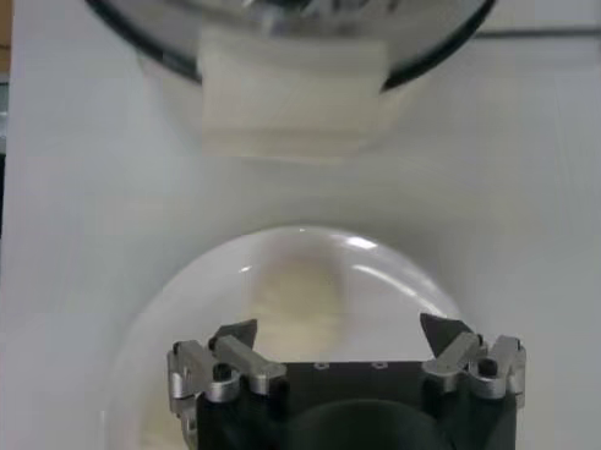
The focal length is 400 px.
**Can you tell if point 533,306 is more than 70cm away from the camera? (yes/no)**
No

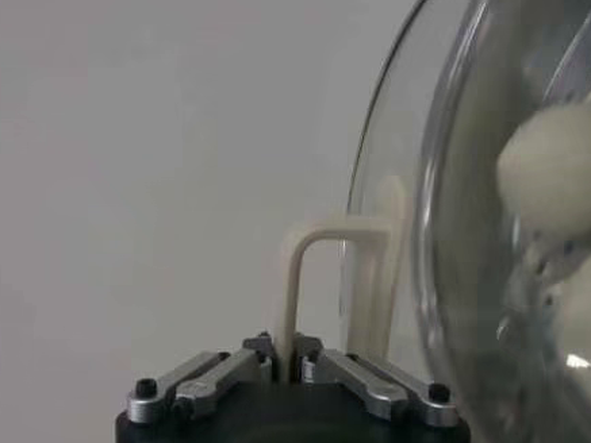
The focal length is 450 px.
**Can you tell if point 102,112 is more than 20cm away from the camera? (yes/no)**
Yes

